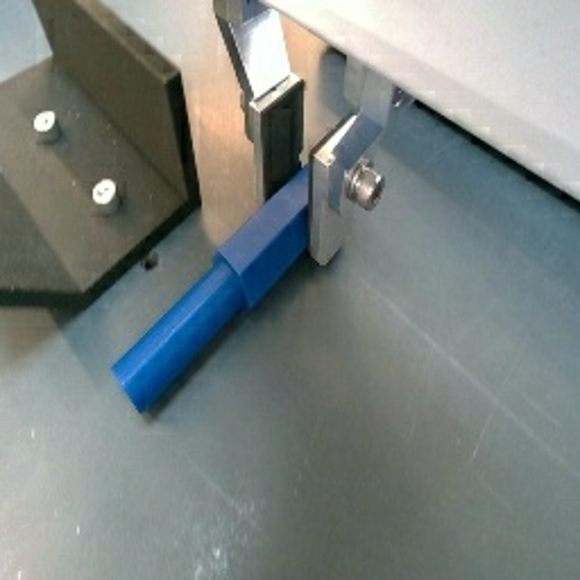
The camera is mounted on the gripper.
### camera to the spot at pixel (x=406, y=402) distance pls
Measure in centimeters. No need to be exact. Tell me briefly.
Roughly 12 centimeters.

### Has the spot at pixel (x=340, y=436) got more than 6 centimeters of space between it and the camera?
Yes

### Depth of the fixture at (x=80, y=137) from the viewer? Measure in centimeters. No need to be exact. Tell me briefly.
17 centimeters from the camera.

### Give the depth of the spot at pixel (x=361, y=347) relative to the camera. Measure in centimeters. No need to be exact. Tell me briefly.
Looks like 13 centimeters.

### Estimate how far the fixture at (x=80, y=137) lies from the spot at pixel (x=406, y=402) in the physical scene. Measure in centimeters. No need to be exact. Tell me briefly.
Best guess: 17 centimeters.

